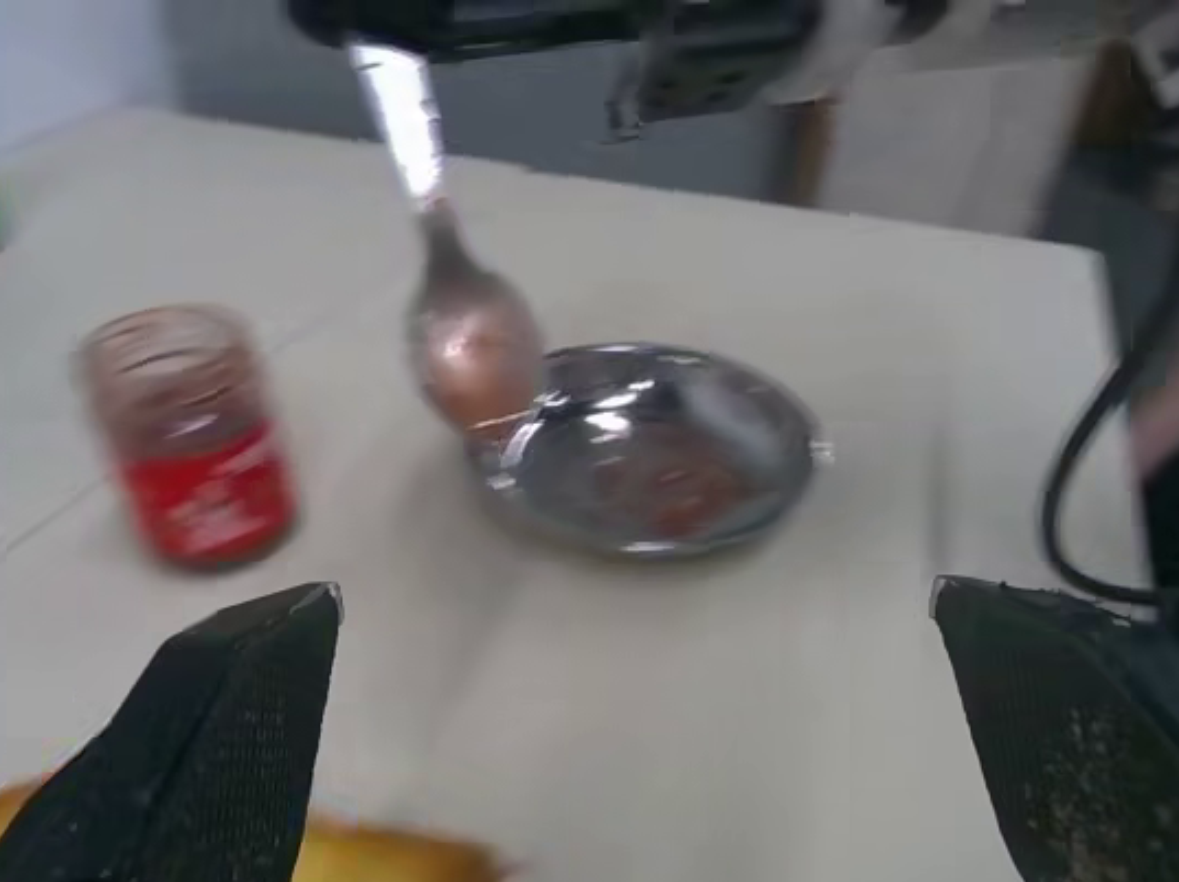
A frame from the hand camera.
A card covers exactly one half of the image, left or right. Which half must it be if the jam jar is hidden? Left.
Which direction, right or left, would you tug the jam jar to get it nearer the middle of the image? Right.
